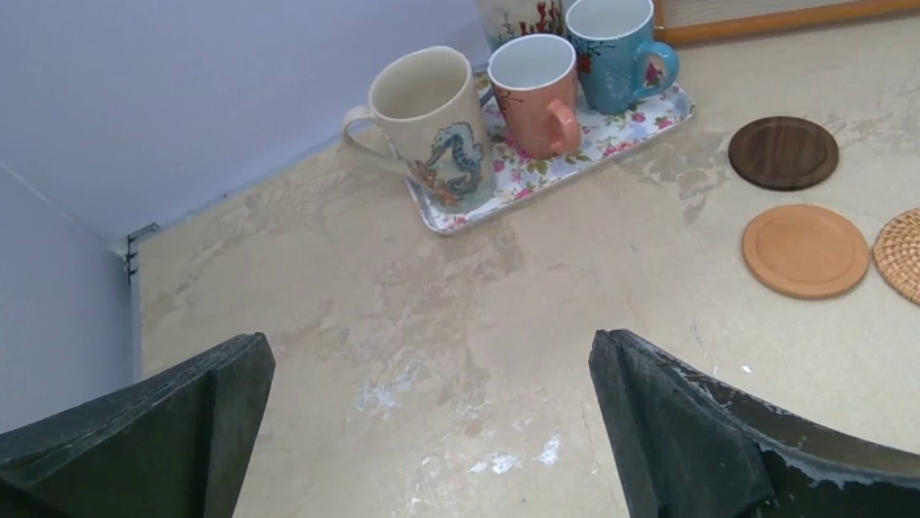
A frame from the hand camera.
Prompt: Side of the smooth tan coaster located at (806, 253) with respect to the end effector: left or right?
Response: Right, no doubt.

Prompt: what depth is the smooth tan coaster located at (806, 253) at
Response: Looks like 44.5 centimetres.

Prompt: What is the current distance between the fingertips and the cream seahorse cup located at (452, 152)?
Response: approx 36.2 centimetres

